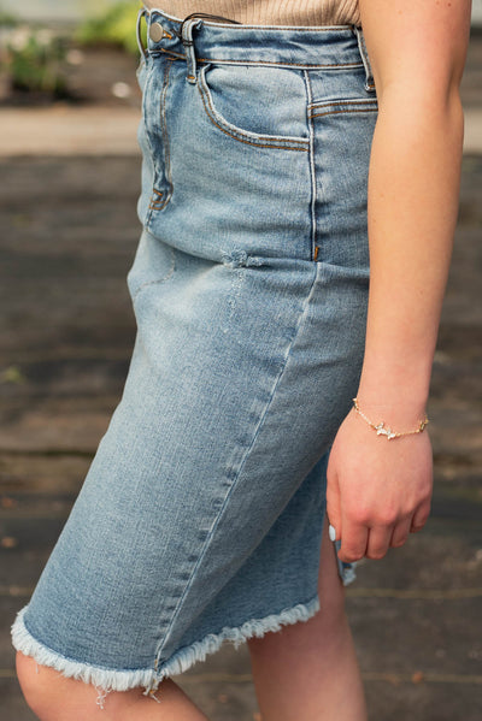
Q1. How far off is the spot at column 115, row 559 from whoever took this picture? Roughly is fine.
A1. About 127cm.

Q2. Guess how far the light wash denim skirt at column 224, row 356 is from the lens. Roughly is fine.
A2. About 126cm.

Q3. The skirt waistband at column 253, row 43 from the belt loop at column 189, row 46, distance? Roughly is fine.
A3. About 6cm.

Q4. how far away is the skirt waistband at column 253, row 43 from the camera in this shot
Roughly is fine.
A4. About 125cm.

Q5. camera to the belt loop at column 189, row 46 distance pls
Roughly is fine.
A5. About 126cm.

